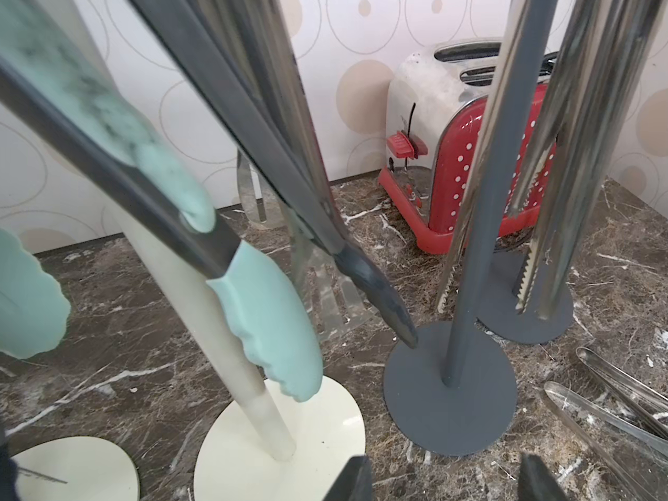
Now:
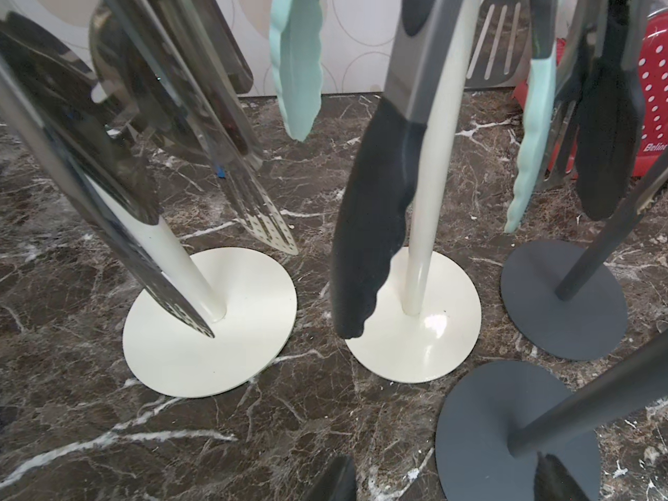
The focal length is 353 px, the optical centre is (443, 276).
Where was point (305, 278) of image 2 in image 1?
[151, 451]
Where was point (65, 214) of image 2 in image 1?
out of view
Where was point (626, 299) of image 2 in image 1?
[514, 365]
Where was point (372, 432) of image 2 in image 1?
out of view
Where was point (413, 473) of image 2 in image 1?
out of view
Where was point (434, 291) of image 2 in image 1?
[309, 421]
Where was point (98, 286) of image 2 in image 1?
out of view
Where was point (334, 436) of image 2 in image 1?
out of view
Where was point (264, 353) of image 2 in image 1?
out of view
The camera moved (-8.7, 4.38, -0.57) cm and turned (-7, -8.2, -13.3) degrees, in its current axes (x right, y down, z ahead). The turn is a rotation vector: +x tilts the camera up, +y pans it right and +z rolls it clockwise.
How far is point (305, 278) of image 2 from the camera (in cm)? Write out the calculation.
Match in image 1: (151, 451)
Lens distortion: small, but non-square pixels can throw off triangulation
Depth by eye ≈ 35.4 cm
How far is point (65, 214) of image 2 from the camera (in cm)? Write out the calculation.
Match in image 1: out of view, so can't triangulate
Depth by eye ≈ 35.6 cm
